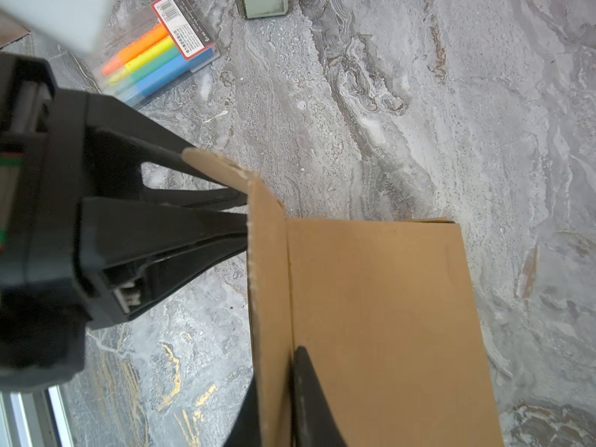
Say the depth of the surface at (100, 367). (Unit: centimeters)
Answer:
22.2
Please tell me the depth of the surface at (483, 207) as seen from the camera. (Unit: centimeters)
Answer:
25.1
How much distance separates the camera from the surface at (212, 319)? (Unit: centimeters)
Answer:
23.1
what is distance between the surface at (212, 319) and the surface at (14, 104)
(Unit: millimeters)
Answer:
195
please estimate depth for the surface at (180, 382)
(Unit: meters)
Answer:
0.221
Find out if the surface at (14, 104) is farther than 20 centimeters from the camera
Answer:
nope
